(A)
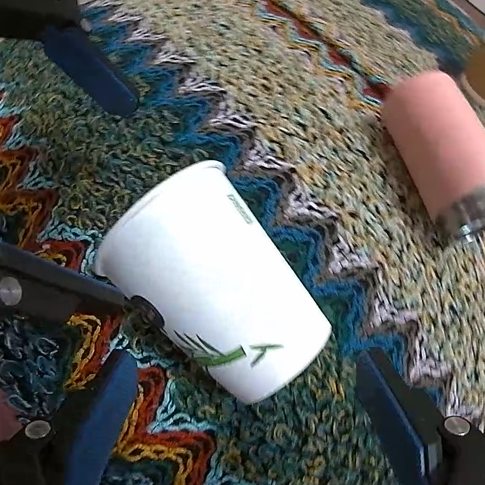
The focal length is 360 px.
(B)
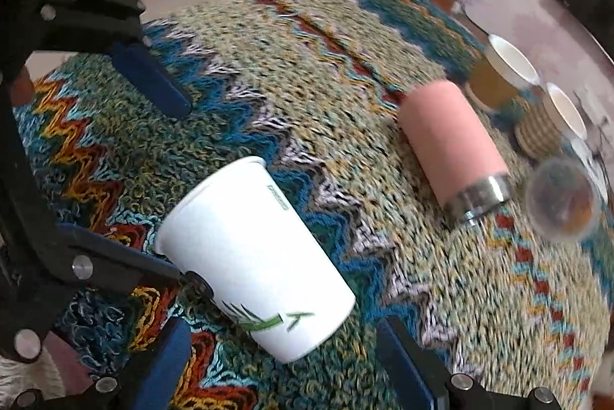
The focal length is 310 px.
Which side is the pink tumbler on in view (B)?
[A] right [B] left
[A] right
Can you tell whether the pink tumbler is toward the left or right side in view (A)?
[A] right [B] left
[A] right
